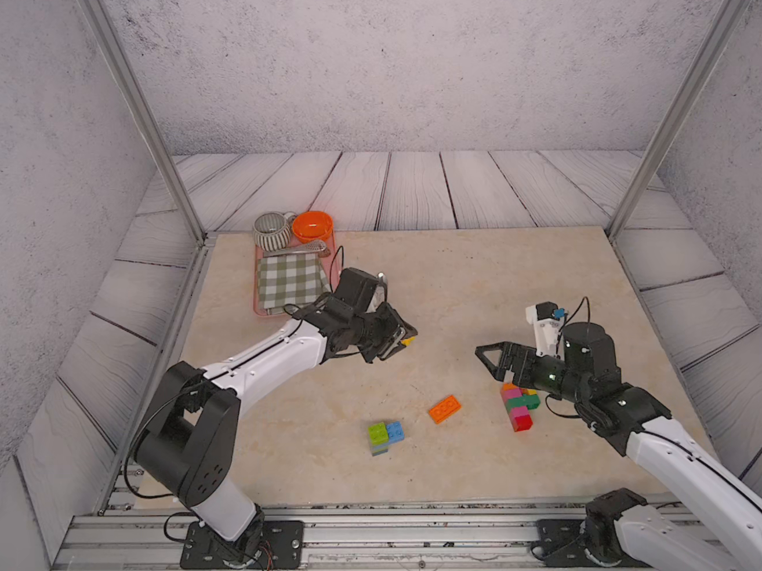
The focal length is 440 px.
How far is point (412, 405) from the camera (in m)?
0.914
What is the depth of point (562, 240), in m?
1.234
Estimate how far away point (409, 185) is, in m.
1.161
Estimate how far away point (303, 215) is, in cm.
119.9
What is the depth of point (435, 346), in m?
1.015
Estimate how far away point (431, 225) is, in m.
1.263
